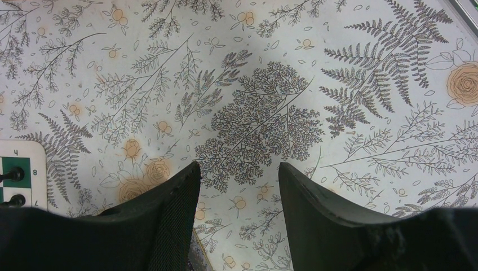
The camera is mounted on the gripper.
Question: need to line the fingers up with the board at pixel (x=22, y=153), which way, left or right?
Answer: Left.

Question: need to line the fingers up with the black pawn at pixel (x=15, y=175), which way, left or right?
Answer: Left.

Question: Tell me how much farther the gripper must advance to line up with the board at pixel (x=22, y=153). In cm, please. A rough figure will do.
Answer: Approximately 9 centimeters.

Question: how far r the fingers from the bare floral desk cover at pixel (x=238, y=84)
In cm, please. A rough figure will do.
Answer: Approximately 13 centimeters.

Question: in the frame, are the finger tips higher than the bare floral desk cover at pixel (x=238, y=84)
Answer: No.

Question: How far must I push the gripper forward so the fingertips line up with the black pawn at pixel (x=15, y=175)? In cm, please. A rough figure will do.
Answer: Approximately 7 centimeters.

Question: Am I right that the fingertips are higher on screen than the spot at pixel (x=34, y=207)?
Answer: Yes.

